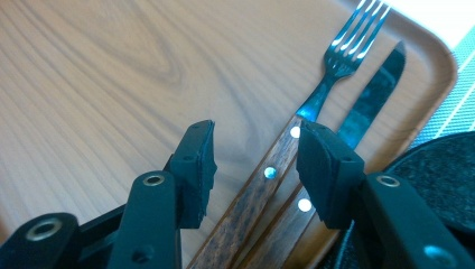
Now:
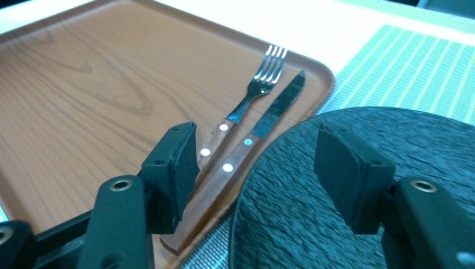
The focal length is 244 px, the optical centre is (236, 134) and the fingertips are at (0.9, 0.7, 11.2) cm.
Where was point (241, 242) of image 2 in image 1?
out of view
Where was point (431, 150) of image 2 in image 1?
out of view
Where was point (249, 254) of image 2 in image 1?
out of view
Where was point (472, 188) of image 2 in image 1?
out of view
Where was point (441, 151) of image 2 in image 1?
out of view
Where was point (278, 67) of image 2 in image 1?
[371, 33]
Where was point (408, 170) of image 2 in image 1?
out of view
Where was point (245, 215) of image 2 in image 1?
out of view
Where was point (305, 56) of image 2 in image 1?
[410, 20]
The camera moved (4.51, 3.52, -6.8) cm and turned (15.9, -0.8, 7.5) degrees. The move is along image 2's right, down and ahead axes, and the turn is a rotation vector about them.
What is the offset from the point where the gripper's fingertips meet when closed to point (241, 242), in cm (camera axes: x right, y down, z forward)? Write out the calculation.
Same point in image 1: out of view, so can't triangulate
Depth by eye ≈ 12.8 cm
Right of the camera = (x − centre x) × depth ÷ focal length = (241 − 236) × 12.8 ÷ 244 = 0.3 cm
Down from the camera = (y − centre y) × depth ÷ focal length = (242 − 134) × 12.8 ÷ 244 = 5.7 cm
Offset = (right, down, depth) − fingertips = (0.3, 5.7, 12.8) − (0.9, 0.7, 11.2) = (-0.6, 5.0, 1.6) cm
If I closed now, would that point be between the fingertips? no
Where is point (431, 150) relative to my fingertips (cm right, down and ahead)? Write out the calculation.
Same point in image 1: out of view, so can't triangulate
Depth by eye ≈ 16.6 cm
Right of the camera = (x − centre x) × depth ÷ focal length = (431 − 236) × 16.6 ÷ 244 = 13.3 cm
Down from the camera = (y − centre y) × depth ÷ focal length = (150 − 134) × 16.6 ÷ 244 = 1.1 cm
Offset = (right, down, depth) − fingertips = (13.3, 1.1, 16.6) − (0.9, 0.7, 11.2) = (12.4, 0.4, 5.4) cm
If I closed now, would that point be between the fingertips? no
